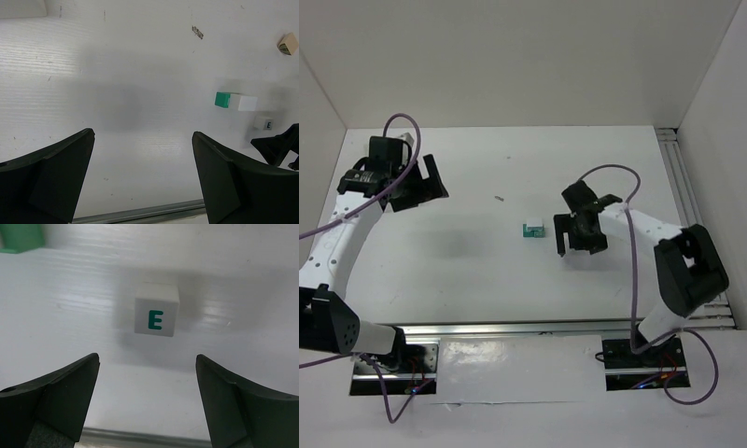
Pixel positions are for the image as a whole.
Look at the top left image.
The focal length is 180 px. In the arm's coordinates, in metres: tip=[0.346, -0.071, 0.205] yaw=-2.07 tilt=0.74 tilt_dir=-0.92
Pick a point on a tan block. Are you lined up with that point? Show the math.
Tan block: at (288, 44)
Spot straight below the gripper: (109, 101)
Gap right in the image ≈ 0.395 m
Gap up in the image ≈ 0.115 m
Image right, in the arm's axes = (cos(yaw), sin(yaw)) = (cos(-2.07), sin(-2.07)) = (-0.479, -0.878)
Image up, in the arm's axes = (-sin(yaw), cos(yaw)) = (0.878, -0.479)
Move = gap right × image right + gap up × image up = 0.395 × (-0.479, -0.878) + 0.115 × (0.878, -0.479) = (-0.088, -0.402) m
Goal = tip + move = (0.346, -0.071) + (-0.088, -0.402) = (0.258, -0.473) m
Length of the move = √((-0.088)² + (-0.402)²) = 0.412 m
Lined up (within 0.02 m)? 0.412 ≥ 0.02, so no
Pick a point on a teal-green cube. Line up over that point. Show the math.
Teal-green cube: at (223, 99)
Spot straight below the gripper: (109, 101)
Gap right in the image ≈ 0.232 m
Gap up in the image ≈ -0.004 m
Image right, in the arm's axes = (cos(yaw), sin(yaw)) = (cos(-2.07), sin(-2.07)) = (-0.479, -0.878)
Image up, in the arm's axes = (-sin(yaw), cos(yaw)) = (0.878, -0.479)
Move = gap right × image right + gap up × image up = 0.232 × (-0.479, -0.878) + (-0.004) × (0.878, -0.479) = (-0.115, -0.202) m
Goal = tip + move = (0.346, -0.071) + (-0.115, -0.202) = (0.231, -0.273) m
Length of the move = √((-0.115)² + (-0.202)²) = 0.232 m
Lined up before the move (within 0.02 m)? 0.232 ≥ 0.02, so no
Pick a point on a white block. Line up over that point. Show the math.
White block: at (246, 103)
Spot straight below the gripper: (109, 101)
Gap right in the image ≈ 0.258 m
Gap up in the image ≈ -0.007 m
Image right, in the arm's axes = (cos(yaw), sin(yaw)) = (cos(-2.07), sin(-2.07)) = (-0.479, -0.878)
Image up, in the arm's axes = (-sin(yaw), cos(yaw)) = (0.878, -0.479)
Move = gap right × image right + gap up × image up = 0.258 × (-0.479, -0.878) + (-0.007) × (0.878, -0.479) = (-0.130, -0.223) m
Goal = tip + move = (0.346, -0.071) + (-0.130, -0.223) = (0.216, -0.294) m
Length of the move = √((-0.130)² + (-0.223)²) = 0.258 m
Lined up before the move (within 0.02 m)? 0.258 ≥ 0.02, so no
